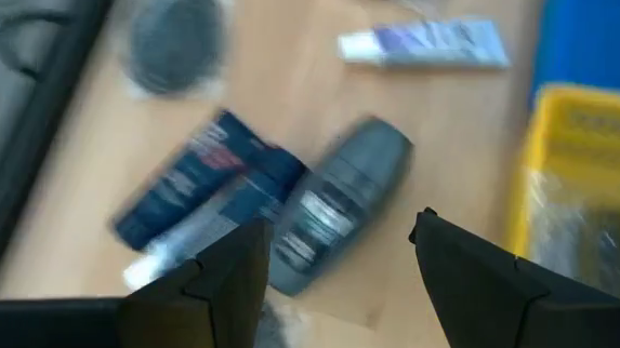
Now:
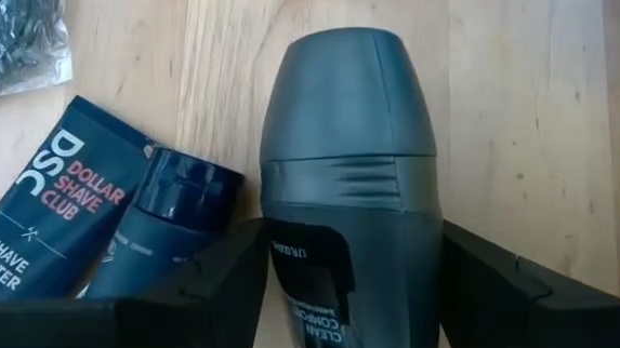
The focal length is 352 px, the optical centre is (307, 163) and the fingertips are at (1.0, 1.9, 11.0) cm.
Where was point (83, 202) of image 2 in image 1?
[222, 163]
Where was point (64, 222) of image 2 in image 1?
[211, 170]
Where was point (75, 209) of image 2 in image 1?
[218, 165]
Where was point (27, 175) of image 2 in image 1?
[195, 145]
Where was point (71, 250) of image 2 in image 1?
[213, 184]
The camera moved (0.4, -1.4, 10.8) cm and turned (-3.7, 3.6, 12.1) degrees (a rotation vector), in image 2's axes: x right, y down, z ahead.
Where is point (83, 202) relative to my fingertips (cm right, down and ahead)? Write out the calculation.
In image 1: (222, 163)
Lens distortion: small
With the camera's turn undone = (222, 163) rotated by (3.7, -3.6, -12.1) degrees = (198, 161)
Parallax in x = 198 - 83 = 115 px
Pixels from centre = 198 - 307 = -109 px
Depth = (focal length * move right - pixels from centre * move ahead) / parallax = (352 * 0.4 - (-109) * 10.8) / 115 = (140.8 - (-1177.2)) / 115 = 1318 / 115 = 11.5 cm
Right of the camera = (x - centre x) * depth / focal length = (83 - 307) * 11.5 / 352 = -7.3 cm
Down from the camera = (y - centre y) * depth / focal length = (202 - 163) * 11.5 / 352 = 1.3 cm
From the fingertips = (right, down, depth) - fingertips = (-7.3, 1.3, 11.5) - (1.0, 1.9, 11.0) = (-8.3, -0.6, 0.5) cm
Would closing now pinch that exact spot? no
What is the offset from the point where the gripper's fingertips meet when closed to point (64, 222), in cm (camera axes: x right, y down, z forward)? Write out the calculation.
In image 1: (211, 170)
Lens distortion: small
With the camera's turn undone = (211, 170) rotated by (3.7, -3.6, -12.1) degrees = (188, 170)
Parallax in x = 188 - 64 = 124 px
Pixels from centre = 188 - 307 = -119 px
Depth = (focal length * move right - pixels from centre * move ahead) / parallax = (352 * 0.4 - (-119) * 10.8) / 124 = (140.8 - (-1285.2)) / 124 = 1426 / 124 = 11.5 cm
Right of the camera: about -8.1 cm
Down from the camera: about 2.0 cm
From the fingertips = (right, down, depth) - fingertips = (-8.1, 2.0, 11.5) - (1.0, 1.9, 11.0) = (-9.1, 0.1, 0.5) cm
Would closing now pinch that exact spot? no
